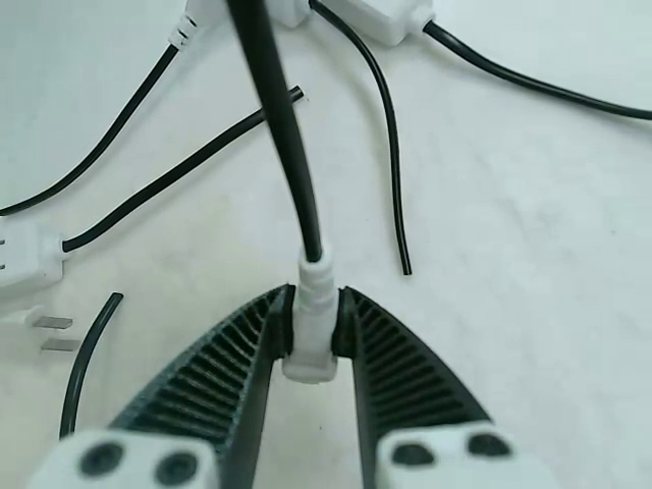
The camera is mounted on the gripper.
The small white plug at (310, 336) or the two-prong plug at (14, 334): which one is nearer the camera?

The small white plug

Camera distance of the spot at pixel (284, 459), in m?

0.176 m

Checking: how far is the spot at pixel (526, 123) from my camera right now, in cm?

18.2 cm

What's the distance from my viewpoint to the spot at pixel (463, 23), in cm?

19.9 cm

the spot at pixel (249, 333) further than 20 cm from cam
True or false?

False

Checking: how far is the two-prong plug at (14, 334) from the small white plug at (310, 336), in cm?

14.8 cm

